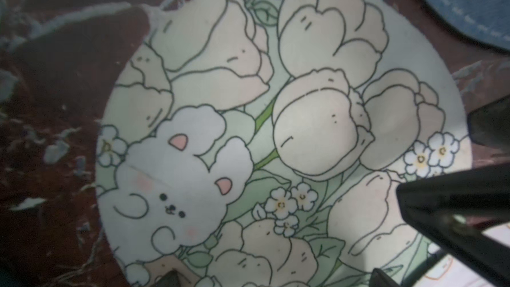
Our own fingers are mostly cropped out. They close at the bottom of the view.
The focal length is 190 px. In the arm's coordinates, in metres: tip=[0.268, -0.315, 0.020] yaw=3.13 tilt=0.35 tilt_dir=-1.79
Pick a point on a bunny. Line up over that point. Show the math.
Bunny: pixel (177, 175)
Spot straight below the gripper: (273, 271)
Gap right in the image ≈ -0.045 m
Gap up in the image ≈ 0.047 m
Image right, in the arm's axes = (cos(yaw), sin(yaw)) = (cos(3.13), sin(3.13)) = (-1.000, 0.012)
Image up, in the arm's axes = (-sin(yaw), cos(yaw)) = (-0.012, -1.000)
Move = gap right * image right + gap up * image up = -0.045 * (-1.000, 0.012) + 0.047 * (-0.012, -1.000) = (0.044, -0.048) m
Goal = tip + move = (0.268, -0.315) + (0.044, -0.048) = (0.312, -0.363) m
Length of the move = sqrt(0.044^2 + (-0.048)^2) = 0.065 m
Lined up before the move (within 0.02 m)? 0.065 >= 0.02, so no
